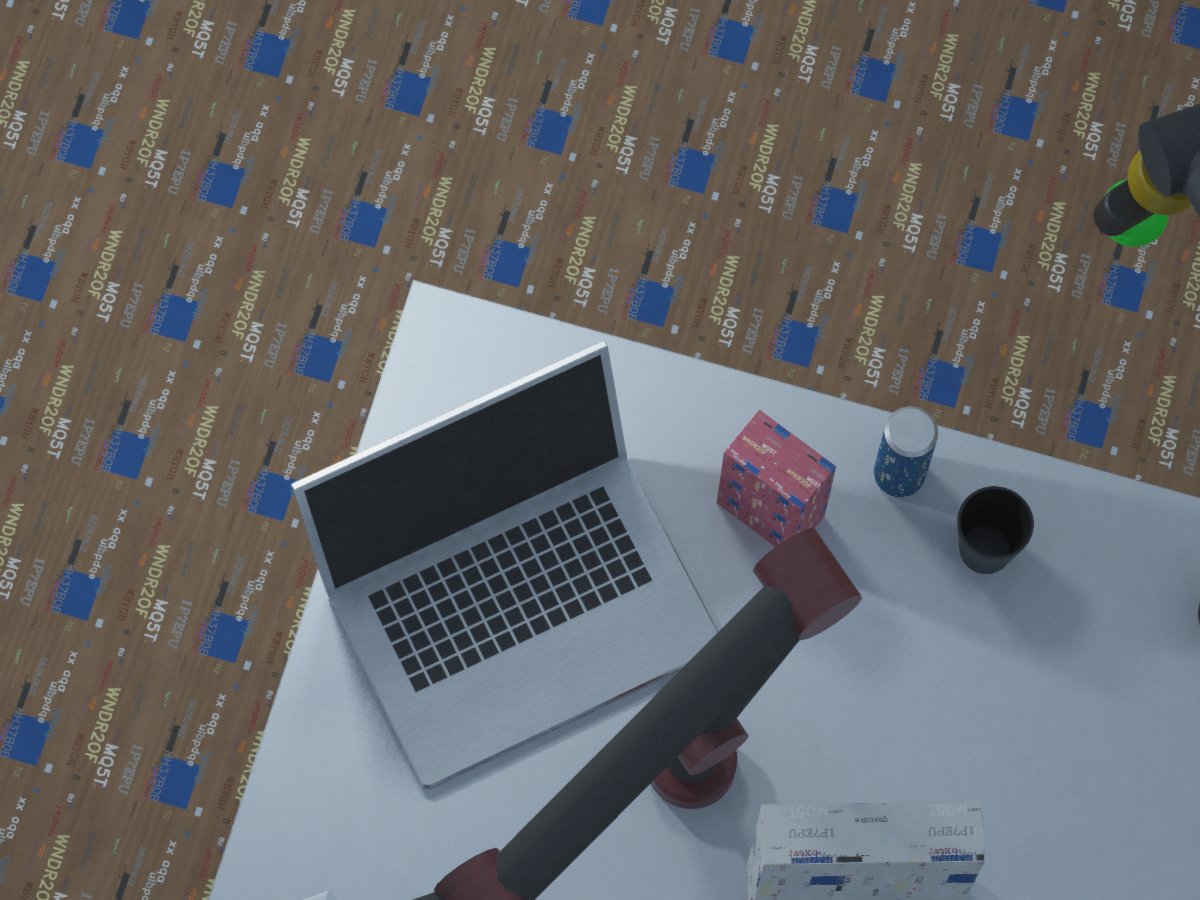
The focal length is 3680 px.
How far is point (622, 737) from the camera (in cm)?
322.5
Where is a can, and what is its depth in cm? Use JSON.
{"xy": [905, 451], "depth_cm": 361.1}
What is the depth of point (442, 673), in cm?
365.5
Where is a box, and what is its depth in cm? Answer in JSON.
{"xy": [774, 481], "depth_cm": 357.2}
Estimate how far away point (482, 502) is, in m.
3.674
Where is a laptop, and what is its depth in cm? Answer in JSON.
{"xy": [502, 568], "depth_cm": 369.2}
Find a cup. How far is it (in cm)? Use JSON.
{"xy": [993, 528], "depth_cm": 372.3}
